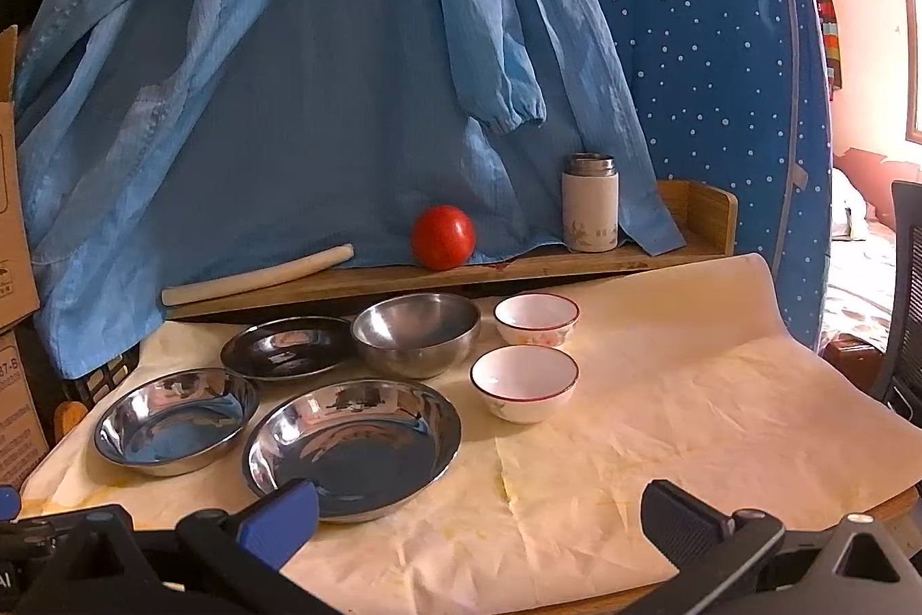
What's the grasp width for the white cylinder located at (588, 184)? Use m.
Approx. 0.065 m.
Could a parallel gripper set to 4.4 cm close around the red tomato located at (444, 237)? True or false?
False.
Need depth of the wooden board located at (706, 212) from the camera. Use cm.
Approx. 57.7 cm.
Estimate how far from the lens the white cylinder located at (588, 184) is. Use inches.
Approx. 21.1 in.
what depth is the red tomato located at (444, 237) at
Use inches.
Approx. 20.9 in.
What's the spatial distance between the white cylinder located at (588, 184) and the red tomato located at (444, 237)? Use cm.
Approx. 17.4 cm.
